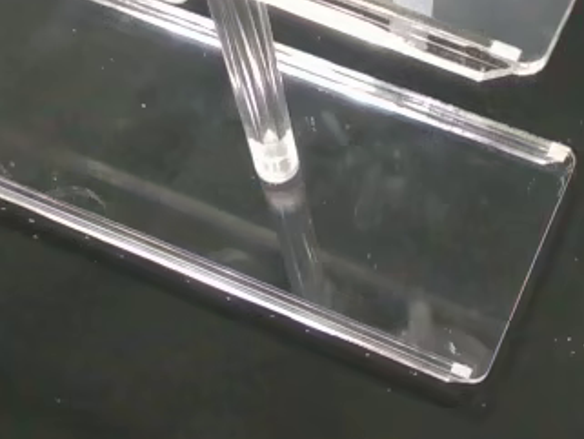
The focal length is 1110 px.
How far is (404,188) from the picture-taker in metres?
0.398

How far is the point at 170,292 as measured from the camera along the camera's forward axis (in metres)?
0.393

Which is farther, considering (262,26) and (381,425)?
(381,425)

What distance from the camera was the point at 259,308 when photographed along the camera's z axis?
1.266ft

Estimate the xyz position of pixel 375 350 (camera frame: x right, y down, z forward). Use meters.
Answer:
(0.028, 0.044, 0.373)

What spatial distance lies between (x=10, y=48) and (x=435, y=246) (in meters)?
0.187

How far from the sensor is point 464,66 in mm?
220

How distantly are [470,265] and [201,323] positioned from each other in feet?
0.310

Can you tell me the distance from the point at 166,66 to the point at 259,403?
140 mm

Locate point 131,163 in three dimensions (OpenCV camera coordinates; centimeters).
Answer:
(-5.8, -2.1, 41.6)

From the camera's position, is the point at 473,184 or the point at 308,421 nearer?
the point at 308,421

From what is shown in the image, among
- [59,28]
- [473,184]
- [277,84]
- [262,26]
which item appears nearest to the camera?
[262,26]

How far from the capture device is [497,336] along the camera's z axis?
14.55 inches

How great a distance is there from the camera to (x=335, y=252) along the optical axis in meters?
0.390

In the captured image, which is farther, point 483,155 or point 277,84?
point 483,155

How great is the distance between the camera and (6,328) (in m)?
0.395

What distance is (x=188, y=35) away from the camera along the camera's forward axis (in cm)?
43.9

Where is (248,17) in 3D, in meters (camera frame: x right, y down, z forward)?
(-0.012, -0.058, 0.319)

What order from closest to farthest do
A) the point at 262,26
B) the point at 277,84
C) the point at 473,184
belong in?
the point at 262,26
the point at 277,84
the point at 473,184

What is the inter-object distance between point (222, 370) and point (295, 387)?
1.00 inches

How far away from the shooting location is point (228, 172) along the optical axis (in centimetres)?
40.9

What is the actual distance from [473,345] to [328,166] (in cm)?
8.6
